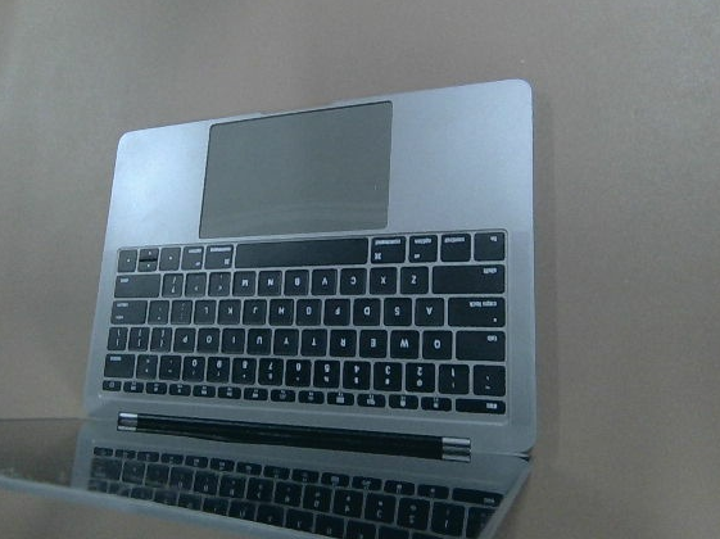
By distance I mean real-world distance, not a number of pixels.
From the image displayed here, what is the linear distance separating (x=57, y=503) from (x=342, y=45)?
0.38m

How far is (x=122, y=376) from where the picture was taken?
399mm

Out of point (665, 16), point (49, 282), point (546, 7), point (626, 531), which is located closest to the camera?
point (626, 531)

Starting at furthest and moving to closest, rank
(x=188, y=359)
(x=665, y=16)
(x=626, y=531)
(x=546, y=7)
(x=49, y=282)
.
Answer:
1. (x=49, y=282)
2. (x=188, y=359)
3. (x=546, y=7)
4. (x=665, y=16)
5. (x=626, y=531)

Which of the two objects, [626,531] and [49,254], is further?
[49,254]

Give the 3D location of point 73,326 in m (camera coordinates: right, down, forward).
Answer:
(-0.215, 0.043, 0.439)

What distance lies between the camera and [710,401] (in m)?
0.29

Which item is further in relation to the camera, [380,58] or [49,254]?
[49,254]

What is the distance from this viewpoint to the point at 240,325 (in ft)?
1.23

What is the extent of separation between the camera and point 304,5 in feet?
1.36

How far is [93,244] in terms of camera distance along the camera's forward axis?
1.464ft

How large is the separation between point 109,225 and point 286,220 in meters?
0.15

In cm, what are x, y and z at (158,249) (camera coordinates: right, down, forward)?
(-14.1, -1.4, 41.1)

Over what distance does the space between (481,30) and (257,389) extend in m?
0.26

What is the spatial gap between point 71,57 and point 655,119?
17.67 inches

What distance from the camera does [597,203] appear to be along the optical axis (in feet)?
1.06

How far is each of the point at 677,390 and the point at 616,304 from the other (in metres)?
0.05

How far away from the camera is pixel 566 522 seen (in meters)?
0.30

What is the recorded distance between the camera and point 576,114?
33.4 cm

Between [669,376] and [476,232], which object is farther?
[476,232]

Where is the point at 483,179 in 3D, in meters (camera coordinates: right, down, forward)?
(0.070, -0.052, 0.341)

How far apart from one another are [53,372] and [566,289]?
0.37m

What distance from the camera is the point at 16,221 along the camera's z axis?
48.1 cm
